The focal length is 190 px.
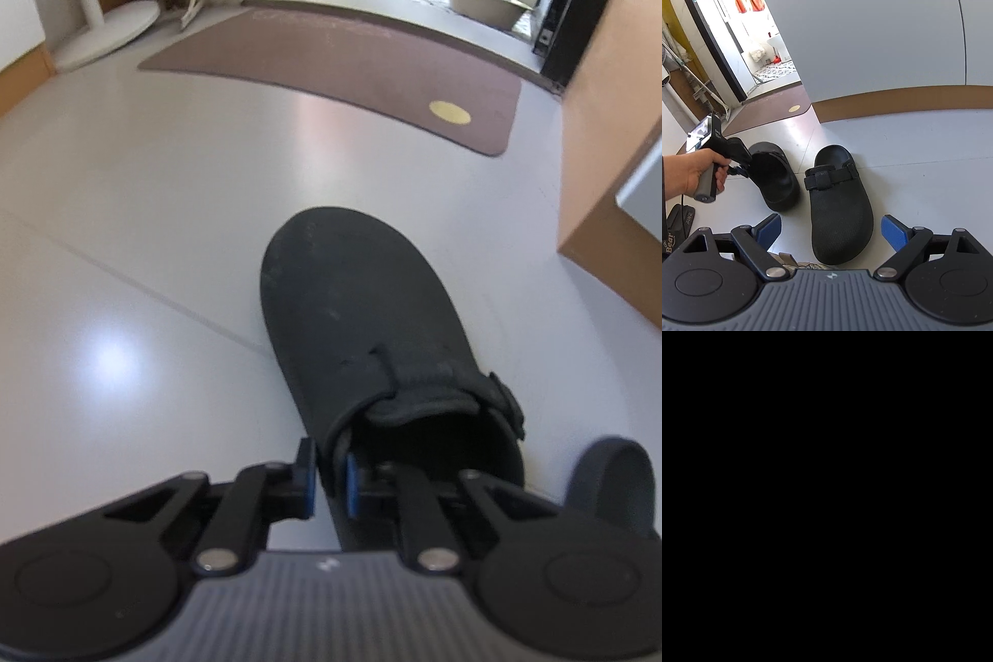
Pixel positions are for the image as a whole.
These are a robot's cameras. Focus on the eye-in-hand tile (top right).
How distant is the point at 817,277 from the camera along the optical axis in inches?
2.17

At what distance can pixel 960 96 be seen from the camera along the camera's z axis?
0.454 meters

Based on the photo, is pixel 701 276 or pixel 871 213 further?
pixel 871 213

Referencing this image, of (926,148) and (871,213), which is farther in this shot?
(926,148)

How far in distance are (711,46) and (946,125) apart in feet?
4.575

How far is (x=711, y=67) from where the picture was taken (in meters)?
1.020

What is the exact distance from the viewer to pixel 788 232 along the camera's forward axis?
1.351 ft

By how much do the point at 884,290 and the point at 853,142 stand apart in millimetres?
518

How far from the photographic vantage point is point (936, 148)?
0.432 meters

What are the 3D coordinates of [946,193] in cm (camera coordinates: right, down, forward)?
(25.4, 5.9, 34.3)

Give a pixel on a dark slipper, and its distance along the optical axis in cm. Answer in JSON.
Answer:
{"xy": [679, 224], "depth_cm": 51.7}

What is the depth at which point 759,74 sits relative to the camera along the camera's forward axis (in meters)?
2.081

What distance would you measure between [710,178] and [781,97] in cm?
84.4

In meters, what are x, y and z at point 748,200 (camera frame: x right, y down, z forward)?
(-0.240, 0.104, 0.530)

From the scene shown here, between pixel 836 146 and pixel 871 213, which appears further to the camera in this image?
pixel 836 146

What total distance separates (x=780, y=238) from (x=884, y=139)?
1.236ft

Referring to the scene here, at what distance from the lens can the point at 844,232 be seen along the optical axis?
307 mm

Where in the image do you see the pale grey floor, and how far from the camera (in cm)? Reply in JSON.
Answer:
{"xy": [936, 183], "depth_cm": 36.8}

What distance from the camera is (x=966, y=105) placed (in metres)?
0.469
